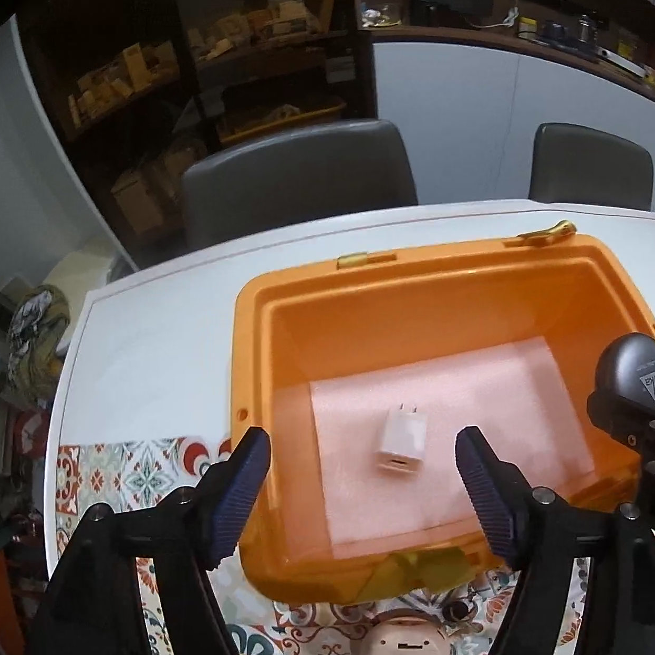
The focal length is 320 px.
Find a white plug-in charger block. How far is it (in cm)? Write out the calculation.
Position in the image: (399, 442)
Edge pixels: (381, 434), (425, 443)
Size in the image = √((425 - 381)² + (443 - 434)²) = 45 px
Physical size ≈ 3.6 cm
Depth = focal length · physical size / size in the image = 320 · 3.6 / 45 = 25.6 cm
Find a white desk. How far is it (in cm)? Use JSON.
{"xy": [157, 328], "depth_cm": 38.1}
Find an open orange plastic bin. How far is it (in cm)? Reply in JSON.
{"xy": [257, 328], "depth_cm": 19.2}
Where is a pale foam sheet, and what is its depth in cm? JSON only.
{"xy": [498, 391], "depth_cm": 29.3}
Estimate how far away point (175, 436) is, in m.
0.303
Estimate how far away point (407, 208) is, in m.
0.459
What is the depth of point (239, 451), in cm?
9.7
